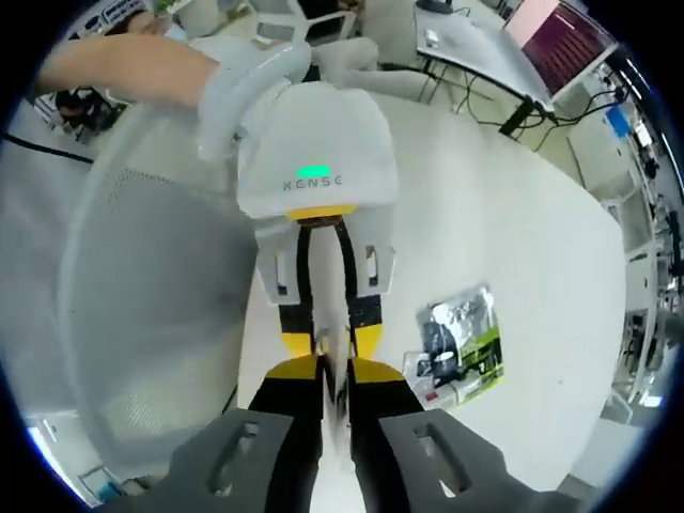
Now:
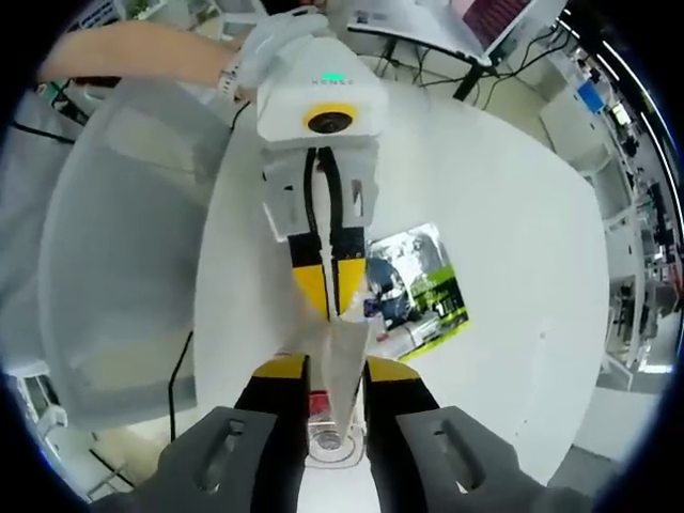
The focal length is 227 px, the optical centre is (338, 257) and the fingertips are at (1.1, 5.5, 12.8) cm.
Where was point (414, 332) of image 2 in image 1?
[459, 390]
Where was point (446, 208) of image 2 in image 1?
[500, 264]
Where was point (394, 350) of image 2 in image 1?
[441, 405]
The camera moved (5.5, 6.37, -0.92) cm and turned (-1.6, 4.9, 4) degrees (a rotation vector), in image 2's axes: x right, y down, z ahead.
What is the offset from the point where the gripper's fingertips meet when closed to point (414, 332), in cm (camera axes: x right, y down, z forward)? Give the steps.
In image 1: (459, 390)
Lens distortion: too large to triangulate
Depth by eye ≈ 24.0 cm
Right of the camera ≈ 8.8 cm
Down from the camera ≈ 8.6 cm
Offset = (right, down, depth) − fingertips = (8.8, 8.6, 24.0) − (1.1, 5.5, 12.8) = (7.7, 3.1, 11.2) cm
Between the fingers? no
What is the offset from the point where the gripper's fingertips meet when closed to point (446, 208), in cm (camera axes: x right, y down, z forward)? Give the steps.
In image 1: (500, 264)
Lens distortion: too large to triangulate
Depth by eye ≈ 30.1 cm
Right of the camera ≈ 15.8 cm
Down from the camera ≈ -7.2 cm
Offset = (right, down, depth) − fingertips = (15.8, -7.2, 30.1) − (1.1, 5.5, 12.8) = (14.7, -12.7, 17.3) cm
Between the fingers? no
